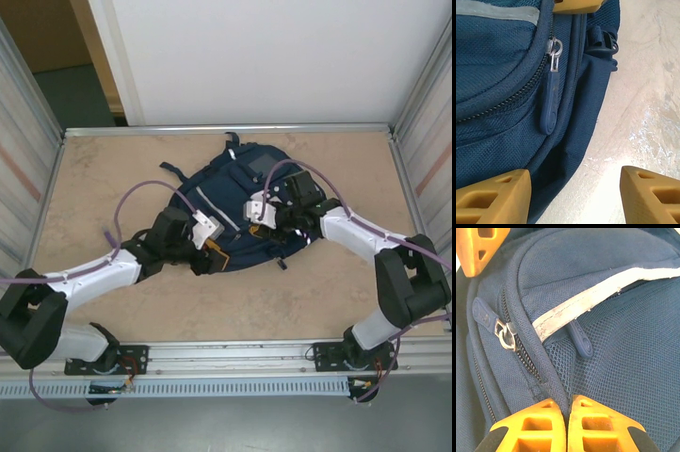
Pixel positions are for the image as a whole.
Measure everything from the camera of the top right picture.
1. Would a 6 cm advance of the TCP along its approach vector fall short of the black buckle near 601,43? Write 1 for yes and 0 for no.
1
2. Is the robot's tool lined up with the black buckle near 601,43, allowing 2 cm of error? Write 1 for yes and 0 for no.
0
